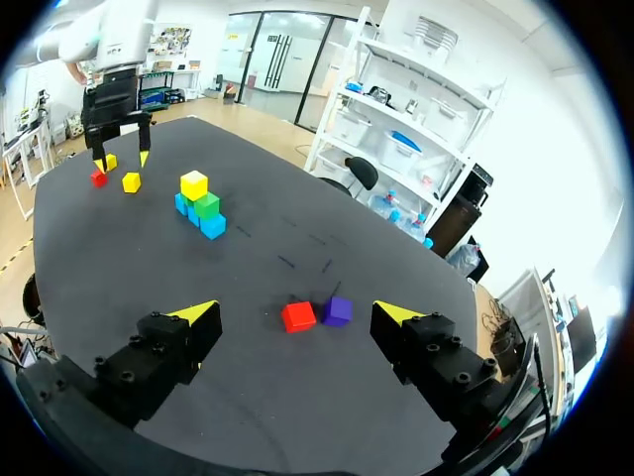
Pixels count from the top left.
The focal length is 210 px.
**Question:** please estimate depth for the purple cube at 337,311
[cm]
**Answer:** 25.5

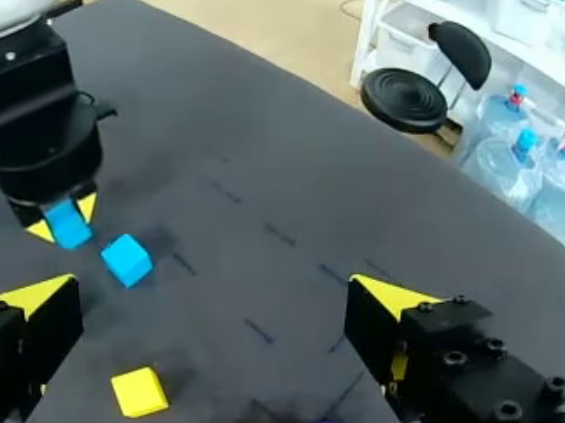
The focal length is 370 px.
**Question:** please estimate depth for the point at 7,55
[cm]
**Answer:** 14.1

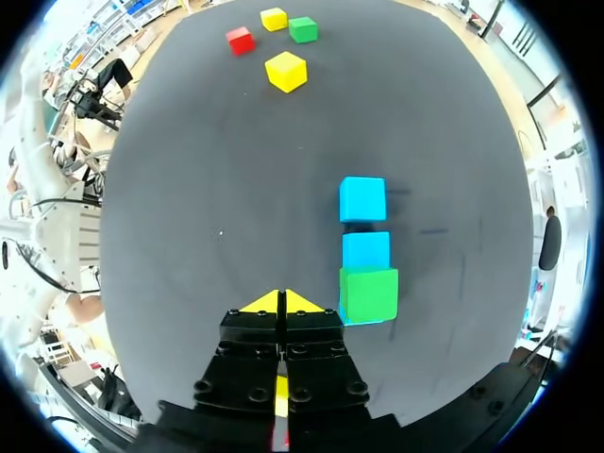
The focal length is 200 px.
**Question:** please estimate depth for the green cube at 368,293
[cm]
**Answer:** 9.7

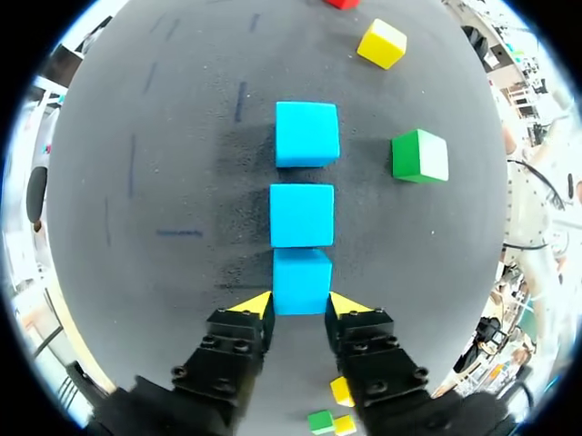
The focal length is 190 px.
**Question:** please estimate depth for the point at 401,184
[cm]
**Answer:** 12.6

